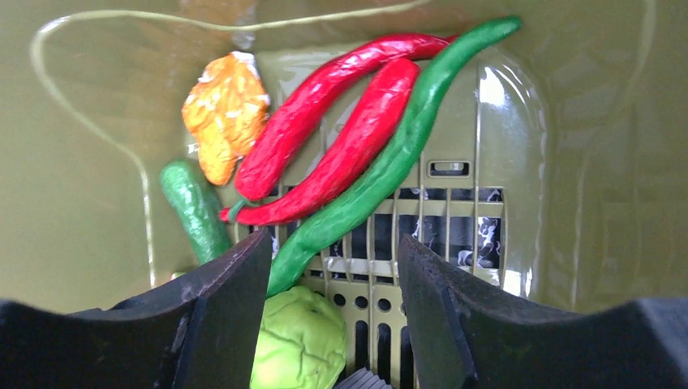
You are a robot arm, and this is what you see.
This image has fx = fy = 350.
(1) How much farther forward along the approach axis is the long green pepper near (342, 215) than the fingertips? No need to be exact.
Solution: I'd say 4 centimetres.
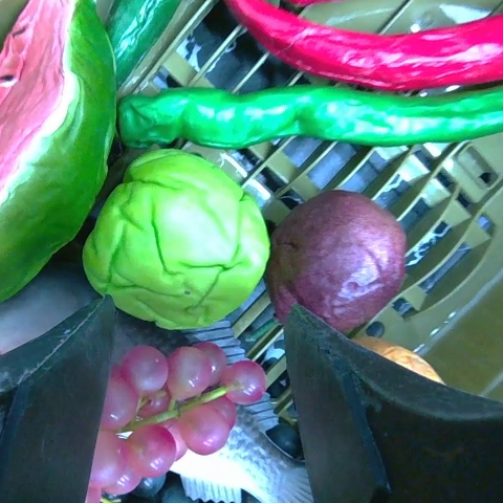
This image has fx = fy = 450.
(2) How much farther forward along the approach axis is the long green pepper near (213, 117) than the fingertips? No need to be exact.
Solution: I'd say 7 centimetres.
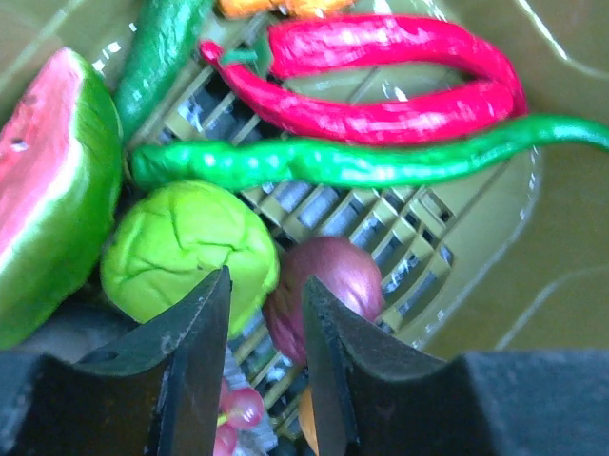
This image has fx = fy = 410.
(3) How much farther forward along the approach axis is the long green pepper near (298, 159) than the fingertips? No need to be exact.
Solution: I'd say 7 centimetres.
